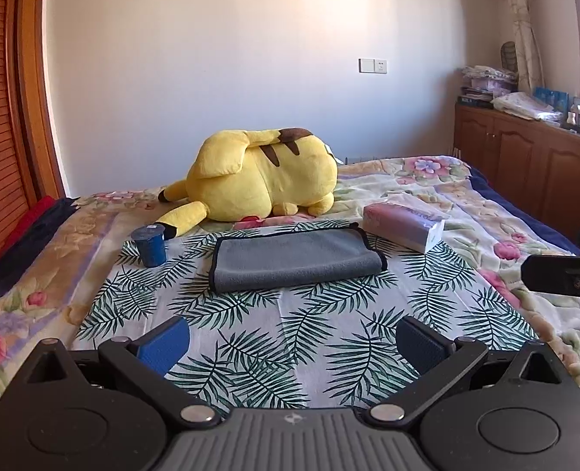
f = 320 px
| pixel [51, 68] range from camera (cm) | 132.2 |
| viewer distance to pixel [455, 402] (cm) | 5.8 |
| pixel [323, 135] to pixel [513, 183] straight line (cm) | 110.2 |
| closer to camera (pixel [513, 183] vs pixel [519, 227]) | pixel [519, 227] |
